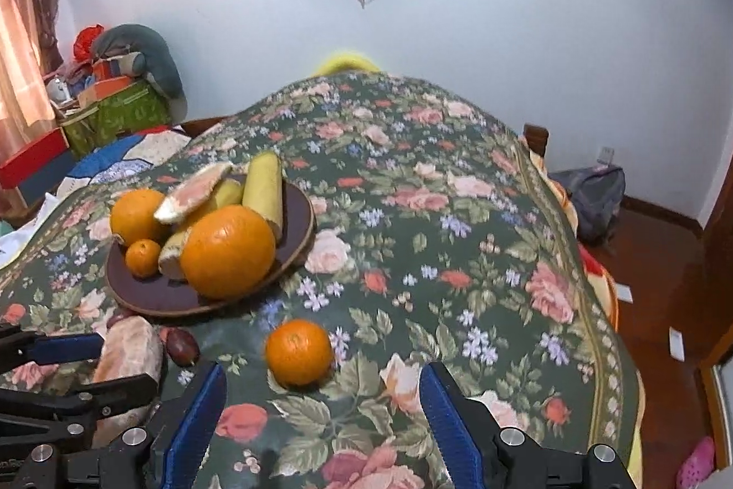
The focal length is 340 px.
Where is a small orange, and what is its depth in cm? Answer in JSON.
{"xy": [298, 347], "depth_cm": 18.0}
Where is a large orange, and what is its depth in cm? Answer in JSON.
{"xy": [227, 255], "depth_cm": 20.4}
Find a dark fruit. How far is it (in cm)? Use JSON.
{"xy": [181, 345], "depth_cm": 20.3}
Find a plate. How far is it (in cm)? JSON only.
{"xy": [157, 295], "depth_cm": 25.2}
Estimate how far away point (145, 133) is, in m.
1.013
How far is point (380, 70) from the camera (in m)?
1.238
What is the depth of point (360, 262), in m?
0.258
